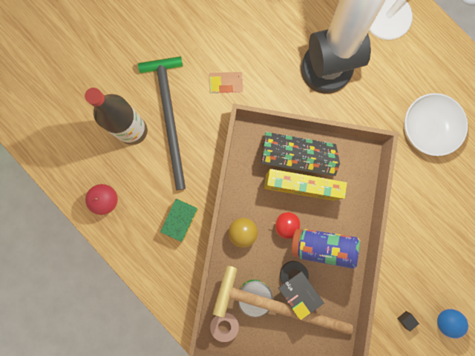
Q1. By how much does the camera's distance to the spot at pixel x=40, y=347 exceed its distance to the hammer at x=269, y=304?
A1. 84.6 cm

Q2. Report the point-to-point distance between the jar at x=326, y=248 and the bottle at x=116, y=116.
A2. 51.8 cm

Q3. Along the viewing direction, how far away is the bottle at x=116, y=116?
A3. 81.0 cm

